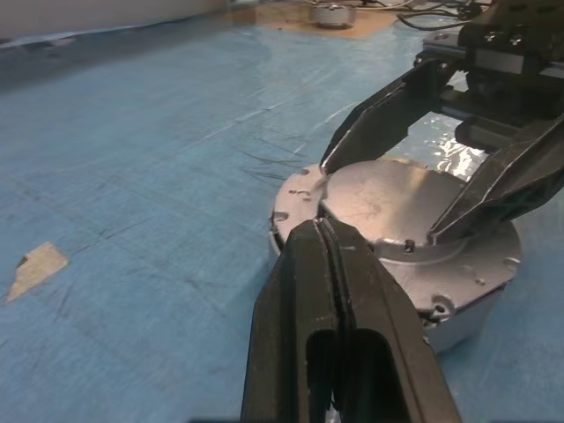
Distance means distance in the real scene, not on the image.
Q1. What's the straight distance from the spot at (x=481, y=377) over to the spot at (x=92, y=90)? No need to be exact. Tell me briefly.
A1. ~428 mm

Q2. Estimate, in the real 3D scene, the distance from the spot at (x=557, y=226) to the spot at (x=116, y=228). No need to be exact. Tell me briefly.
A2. Just about 245 mm.

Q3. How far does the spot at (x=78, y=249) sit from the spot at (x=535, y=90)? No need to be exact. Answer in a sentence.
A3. It comes to 211 mm.

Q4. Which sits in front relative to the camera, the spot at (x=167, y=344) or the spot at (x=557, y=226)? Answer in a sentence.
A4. It looks like the spot at (x=167, y=344) is nearer.

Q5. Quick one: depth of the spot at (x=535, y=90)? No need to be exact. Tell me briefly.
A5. Looks like 125 mm.

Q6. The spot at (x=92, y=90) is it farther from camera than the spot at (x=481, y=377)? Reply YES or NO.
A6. YES

